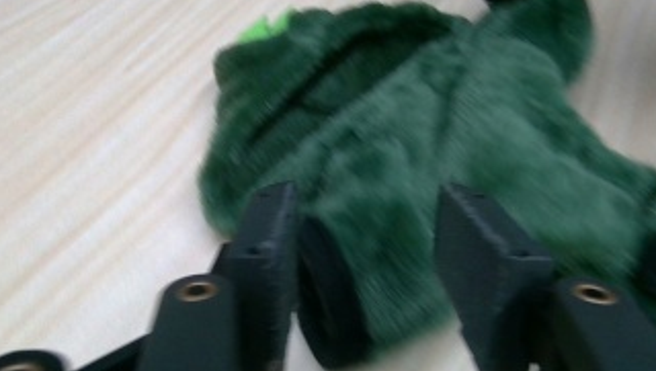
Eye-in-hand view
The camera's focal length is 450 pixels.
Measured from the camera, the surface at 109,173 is 20 centimeters away.
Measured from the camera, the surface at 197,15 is 26 centimeters away.
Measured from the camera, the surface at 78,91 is 23 centimeters away.
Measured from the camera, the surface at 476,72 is 16 centimeters away.
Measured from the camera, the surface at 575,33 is 20 centimeters away.
